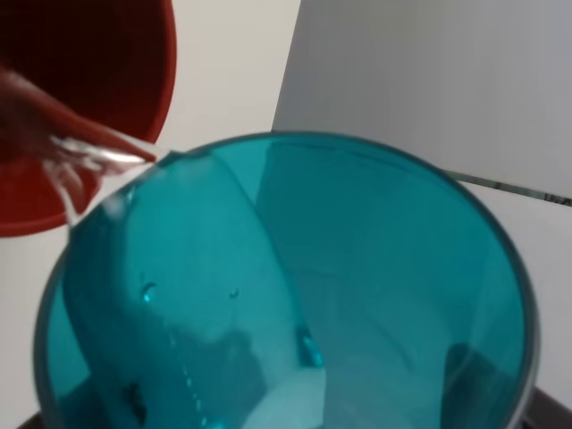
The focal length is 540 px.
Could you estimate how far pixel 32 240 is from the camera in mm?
244

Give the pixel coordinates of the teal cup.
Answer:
(295,295)

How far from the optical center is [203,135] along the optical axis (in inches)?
12.49
